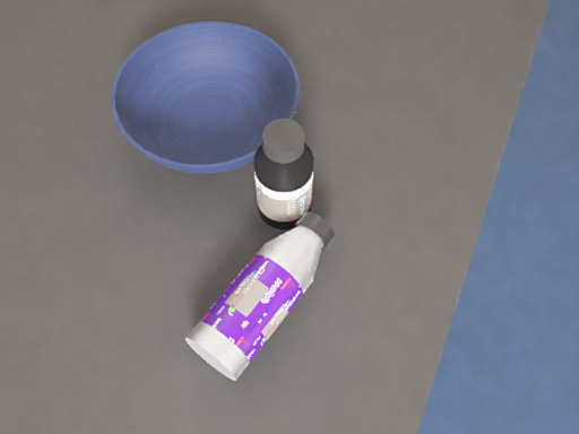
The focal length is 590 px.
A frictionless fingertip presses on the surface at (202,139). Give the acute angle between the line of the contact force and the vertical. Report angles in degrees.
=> 0°
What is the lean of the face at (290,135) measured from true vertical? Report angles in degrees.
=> 90°
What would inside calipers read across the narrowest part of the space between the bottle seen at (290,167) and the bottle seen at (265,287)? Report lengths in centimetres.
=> 0.4 cm
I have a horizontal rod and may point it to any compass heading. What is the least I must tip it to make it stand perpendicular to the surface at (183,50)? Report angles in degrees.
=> 32°
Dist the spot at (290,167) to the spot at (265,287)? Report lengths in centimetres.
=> 8.8 cm
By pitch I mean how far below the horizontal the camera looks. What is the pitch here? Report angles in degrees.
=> 62°
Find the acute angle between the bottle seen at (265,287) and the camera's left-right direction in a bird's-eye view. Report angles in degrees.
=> 53°
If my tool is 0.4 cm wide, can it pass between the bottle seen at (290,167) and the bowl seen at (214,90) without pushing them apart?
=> yes
